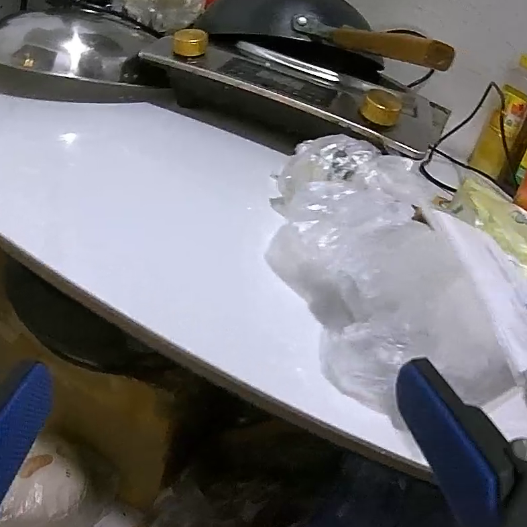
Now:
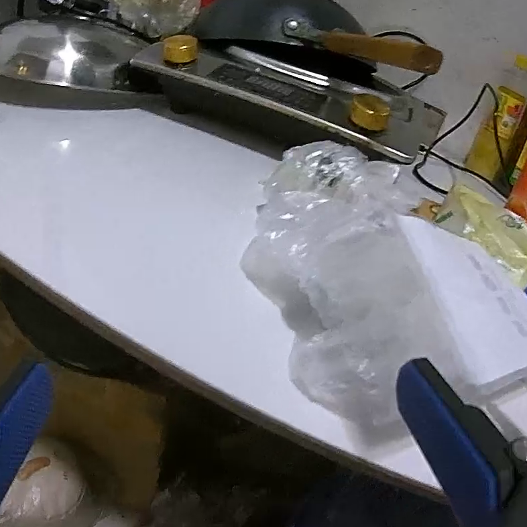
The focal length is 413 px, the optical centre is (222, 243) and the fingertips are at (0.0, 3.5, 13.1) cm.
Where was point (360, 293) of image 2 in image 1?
[392, 285]
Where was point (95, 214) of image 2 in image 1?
[107, 205]
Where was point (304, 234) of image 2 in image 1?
[335, 225]
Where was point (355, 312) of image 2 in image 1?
[387, 304]
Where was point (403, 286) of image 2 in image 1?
[433, 278]
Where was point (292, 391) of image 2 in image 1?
[322, 383]
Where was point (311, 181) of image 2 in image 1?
[327, 173]
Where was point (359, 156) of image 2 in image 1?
[372, 150]
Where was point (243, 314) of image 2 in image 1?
[264, 307]
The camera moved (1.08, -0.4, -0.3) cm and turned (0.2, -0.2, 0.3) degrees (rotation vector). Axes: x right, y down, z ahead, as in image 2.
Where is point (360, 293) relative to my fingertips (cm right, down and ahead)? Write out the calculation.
Same point in image 1: (392, 285)
Lens distortion: too large to triangulate
Depth ~ 20.6 cm
Right of the camera ~ 7.2 cm
Down from the camera ~ 2.6 cm
From the fingertips = (right, down, depth) - fingertips = (7.2, 2.6, 20.6) - (0.0, 3.5, 13.1) = (7.2, -0.9, 7.5) cm
Between the fingers? no
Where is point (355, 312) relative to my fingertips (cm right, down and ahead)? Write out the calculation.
Same point in image 1: (387, 304)
Lens distortion: too large to triangulate
Depth ~ 20.3 cm
Right of the camera ~ 6.9 cm
Down from the camera ~ 3.6 cm
From the fingertips = (right, down, depth) - fingertips = (6.9, 3.6, 20.3) - (0.0, 3.5, 13.1) = (6.9, 0.1, 7.2) cm
Between the fingers? no
